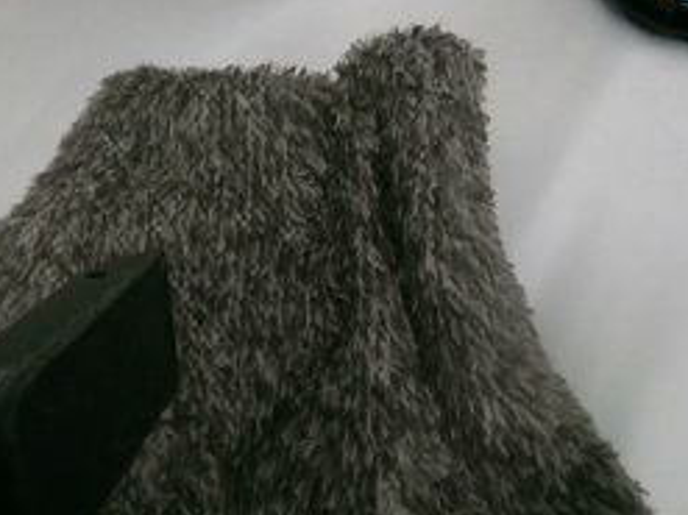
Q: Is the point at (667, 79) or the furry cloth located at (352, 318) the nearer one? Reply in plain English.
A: The furry cloth located at (352, 318) is closer.
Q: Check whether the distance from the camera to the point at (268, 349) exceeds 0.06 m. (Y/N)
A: Y
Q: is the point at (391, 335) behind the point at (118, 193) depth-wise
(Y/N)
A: N
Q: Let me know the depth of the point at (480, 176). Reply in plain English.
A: 0.135 m from the camera.
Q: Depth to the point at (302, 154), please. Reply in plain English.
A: The depth is 0.142 m.
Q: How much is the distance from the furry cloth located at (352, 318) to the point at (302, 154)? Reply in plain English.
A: Around 0.044 m.
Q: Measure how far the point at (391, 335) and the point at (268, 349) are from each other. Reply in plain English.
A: Looks like 0.028 m.
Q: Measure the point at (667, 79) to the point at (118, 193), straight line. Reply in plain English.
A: Best guess: 0.164 m.
